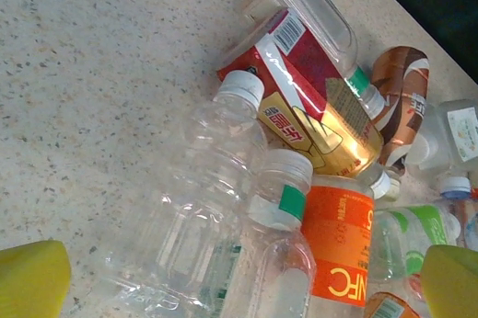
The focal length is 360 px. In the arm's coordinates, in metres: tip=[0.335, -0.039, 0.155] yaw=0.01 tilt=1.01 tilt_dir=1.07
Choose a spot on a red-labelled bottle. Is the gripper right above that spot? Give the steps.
Red-labelled bottle: at (339, 236)
Where the gripper would land: (89, 259)
Gap right in the picture: about 0.152 m
Gap up in the picture: about 0.017 m
Picture right, in the arm's axes = (cos(yaw), sin(yaw)) = (cos(0.01), sin(0.01)) = (1.000, 0.010)
Picture up, in the arm's axes = (-sin(yaw), cos(yaw)) = (-0.010, 1.000)
Move = gap right * picture right + gap up * picture up = 0.152 * (1.000, 0.010) + 0.017 * (-0.010, 1.000) = (0.152, 0.019) m
Target = tip + move = (0.335, -0.039) + (0.152, 0.019) = (0.487, -0.020) m
Length of the move = sqrt(0.152^2 + 0.019^2) = 0.153 m
Lined up (within 0.02 m)? 0.153 >= 0.02, so no
